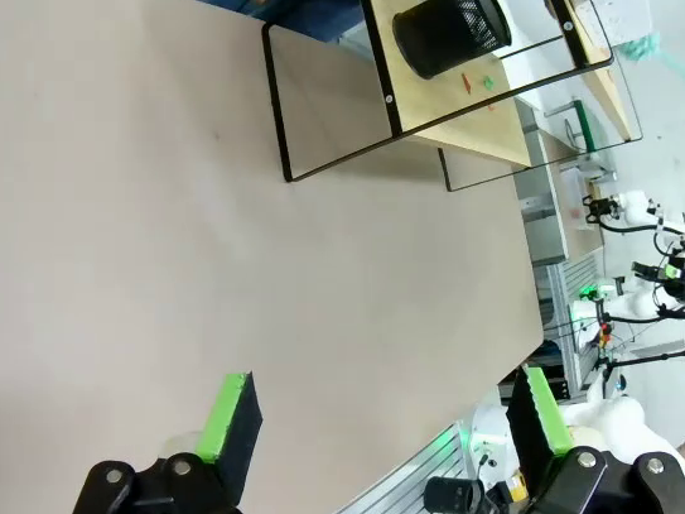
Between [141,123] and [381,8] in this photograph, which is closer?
[141,123]

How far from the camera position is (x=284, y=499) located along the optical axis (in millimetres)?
423

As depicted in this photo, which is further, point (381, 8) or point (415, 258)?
point (415, 258)

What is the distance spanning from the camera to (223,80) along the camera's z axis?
46.2cm

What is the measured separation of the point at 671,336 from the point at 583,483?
12.308ft

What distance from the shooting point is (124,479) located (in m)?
0.09

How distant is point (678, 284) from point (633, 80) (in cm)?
302.2

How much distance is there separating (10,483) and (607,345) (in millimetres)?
2752

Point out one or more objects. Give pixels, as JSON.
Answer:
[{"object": "shelf", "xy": [458, 102]}]

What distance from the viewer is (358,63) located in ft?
2.20

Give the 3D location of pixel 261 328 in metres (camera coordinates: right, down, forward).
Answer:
(-0.081, 0.072, 0.447)

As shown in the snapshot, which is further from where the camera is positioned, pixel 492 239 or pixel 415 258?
pixel 492 239

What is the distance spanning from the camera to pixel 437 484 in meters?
0.83

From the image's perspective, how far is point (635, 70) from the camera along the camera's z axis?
2.89 metres

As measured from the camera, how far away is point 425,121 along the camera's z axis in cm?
44.0

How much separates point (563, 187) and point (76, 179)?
81.16 inches

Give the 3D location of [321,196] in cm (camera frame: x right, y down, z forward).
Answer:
(-2.6, -7.3, 55.0)

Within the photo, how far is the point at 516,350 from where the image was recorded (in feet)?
3.07
